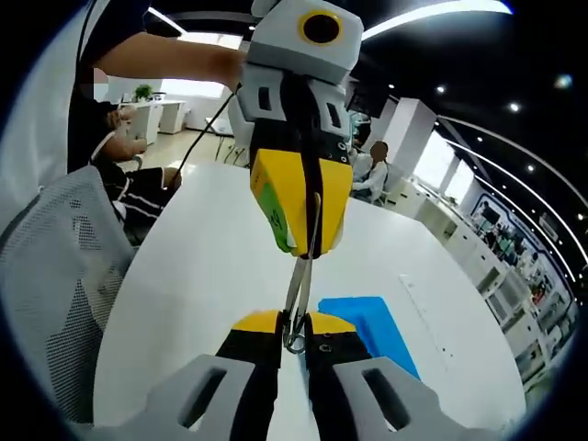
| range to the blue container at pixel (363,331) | 0.275 m. |
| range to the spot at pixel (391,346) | 0.226 m. |
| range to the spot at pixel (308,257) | 0.085 m. |
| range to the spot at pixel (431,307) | 0.380 m. |
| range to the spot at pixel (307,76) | 0.113 m. |
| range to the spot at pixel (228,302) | 0.246 m. |
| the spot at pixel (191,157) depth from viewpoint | 2.423 m. |
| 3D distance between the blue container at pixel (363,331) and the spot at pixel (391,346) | 0.060 m. |
